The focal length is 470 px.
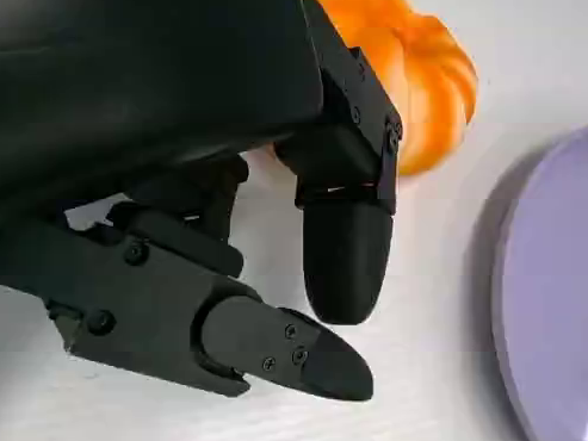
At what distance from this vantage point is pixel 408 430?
19.6 cm

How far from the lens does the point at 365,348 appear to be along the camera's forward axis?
19.8 centimetres

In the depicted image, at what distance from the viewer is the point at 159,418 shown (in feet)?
0.566

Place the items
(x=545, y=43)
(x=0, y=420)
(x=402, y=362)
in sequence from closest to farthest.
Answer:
(x=0, y=420) < (x=402, y=362) < (x=545, y=43)

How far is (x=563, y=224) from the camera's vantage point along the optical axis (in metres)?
0.235

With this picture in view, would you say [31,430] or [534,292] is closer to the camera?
[31,430]

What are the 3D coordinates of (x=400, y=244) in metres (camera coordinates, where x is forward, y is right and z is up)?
(0.211, 0.048, -0.011)

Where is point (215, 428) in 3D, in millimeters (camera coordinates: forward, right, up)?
(177, -30, -79)

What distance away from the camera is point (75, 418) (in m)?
0.166

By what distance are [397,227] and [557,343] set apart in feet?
0.339

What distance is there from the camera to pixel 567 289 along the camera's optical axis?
0.230m

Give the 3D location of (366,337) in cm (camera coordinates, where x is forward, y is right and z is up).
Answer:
(19.9, 3.1, -5.1)

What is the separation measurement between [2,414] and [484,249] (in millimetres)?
206

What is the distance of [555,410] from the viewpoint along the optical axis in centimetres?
21.5

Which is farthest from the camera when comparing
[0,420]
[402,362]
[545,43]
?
[545,43]

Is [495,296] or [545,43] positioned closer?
[495,296]

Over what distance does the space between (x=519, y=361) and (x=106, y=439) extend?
180 millimetres

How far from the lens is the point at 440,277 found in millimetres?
214

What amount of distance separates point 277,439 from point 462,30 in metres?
0.217

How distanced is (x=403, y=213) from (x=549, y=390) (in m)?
0.114

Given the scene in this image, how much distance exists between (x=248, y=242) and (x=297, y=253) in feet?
0.069

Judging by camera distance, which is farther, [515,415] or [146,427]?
[515,415]

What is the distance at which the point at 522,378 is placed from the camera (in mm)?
213
